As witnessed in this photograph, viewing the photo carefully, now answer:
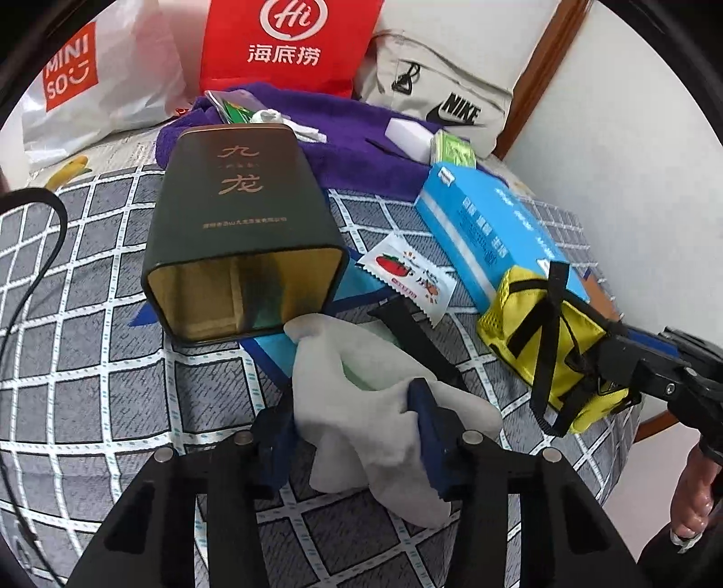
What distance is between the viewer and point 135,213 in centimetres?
13.9

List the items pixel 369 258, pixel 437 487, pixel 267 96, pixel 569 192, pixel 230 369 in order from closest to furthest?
1. pixel 437 487
2. pixel 230 369
3. pixel 369 258
4. pixel 267 96
5. pixel 569 192

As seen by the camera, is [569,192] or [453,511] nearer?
[453,511]

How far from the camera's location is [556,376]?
114 mm

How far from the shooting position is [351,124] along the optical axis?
32.1 cm

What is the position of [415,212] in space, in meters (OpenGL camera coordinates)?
(0.054, 0.095, -0.242)

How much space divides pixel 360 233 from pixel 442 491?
0.172m

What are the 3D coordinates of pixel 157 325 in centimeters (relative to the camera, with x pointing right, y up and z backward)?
(-10.0, -0.6, -11.3)

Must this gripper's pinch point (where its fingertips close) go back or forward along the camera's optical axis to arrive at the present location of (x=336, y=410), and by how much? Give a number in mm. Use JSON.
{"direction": "back", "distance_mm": 34}

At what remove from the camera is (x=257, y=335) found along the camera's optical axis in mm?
134

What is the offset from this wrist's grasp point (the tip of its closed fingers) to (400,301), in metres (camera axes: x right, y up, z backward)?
(0.026, 0.042, -0.031)

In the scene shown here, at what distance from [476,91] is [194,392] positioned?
0.581 meters

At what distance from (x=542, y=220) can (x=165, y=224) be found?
469mm

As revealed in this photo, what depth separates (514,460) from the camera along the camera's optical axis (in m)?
0.065

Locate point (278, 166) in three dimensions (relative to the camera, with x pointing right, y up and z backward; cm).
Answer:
(-3.7, 7.0, -11.5)

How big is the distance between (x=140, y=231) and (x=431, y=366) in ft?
0.660

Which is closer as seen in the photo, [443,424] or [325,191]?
[443,424]

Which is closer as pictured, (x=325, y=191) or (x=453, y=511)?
(x=453, y=511)

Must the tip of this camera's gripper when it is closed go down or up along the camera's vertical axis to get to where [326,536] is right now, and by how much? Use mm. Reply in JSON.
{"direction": "down", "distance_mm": 60}

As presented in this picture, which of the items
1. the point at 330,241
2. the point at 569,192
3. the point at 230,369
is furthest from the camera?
the point at 569,192

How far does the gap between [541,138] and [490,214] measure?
651 millimetres

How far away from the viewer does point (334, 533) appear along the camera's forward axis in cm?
9.2

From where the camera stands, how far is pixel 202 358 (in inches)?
4.67

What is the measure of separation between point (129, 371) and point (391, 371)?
12.7 cm

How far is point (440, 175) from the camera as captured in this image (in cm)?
20.3

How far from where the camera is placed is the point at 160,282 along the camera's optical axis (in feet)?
0.256

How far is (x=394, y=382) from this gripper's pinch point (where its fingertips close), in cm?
2.0
